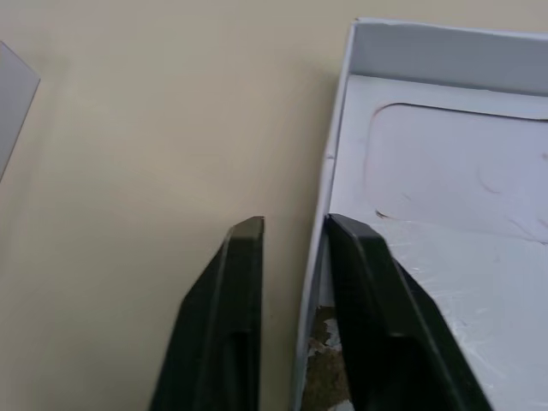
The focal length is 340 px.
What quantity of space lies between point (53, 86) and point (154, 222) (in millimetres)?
81

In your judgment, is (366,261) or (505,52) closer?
(366,261)

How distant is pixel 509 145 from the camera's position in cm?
11.7

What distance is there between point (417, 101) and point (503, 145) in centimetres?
3.3

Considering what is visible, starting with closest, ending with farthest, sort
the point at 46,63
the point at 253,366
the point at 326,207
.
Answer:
the point at 253,366 → the point at 326,207 → the point at 46,63

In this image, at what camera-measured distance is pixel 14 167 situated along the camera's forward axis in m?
0.13

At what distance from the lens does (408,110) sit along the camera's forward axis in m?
0.12

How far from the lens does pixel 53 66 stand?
5.92 inches

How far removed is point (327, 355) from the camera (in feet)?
0.29

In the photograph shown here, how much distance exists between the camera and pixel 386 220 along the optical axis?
4.24 inches

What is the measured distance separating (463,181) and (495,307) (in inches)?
1.60

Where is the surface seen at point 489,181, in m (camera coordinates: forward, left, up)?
(0.112, -0.073, 0.008)

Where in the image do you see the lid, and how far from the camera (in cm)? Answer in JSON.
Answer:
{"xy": [445, 172], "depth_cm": 11.4}

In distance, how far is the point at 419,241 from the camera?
0.11 metres

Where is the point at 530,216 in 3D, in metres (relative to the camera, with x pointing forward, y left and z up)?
(0.108, -0.084, -0.004)

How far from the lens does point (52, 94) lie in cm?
14.5

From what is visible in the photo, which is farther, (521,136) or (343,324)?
(521,136)
